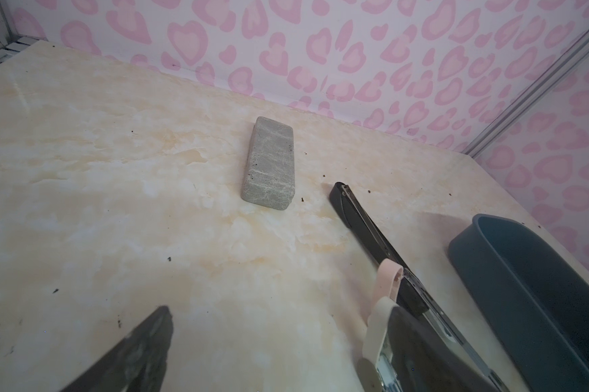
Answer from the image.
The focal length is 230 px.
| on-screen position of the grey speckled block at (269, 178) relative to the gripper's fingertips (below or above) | above |
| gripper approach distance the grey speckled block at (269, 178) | 20.4 cm |
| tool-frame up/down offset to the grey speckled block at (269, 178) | 3.0 cm down |
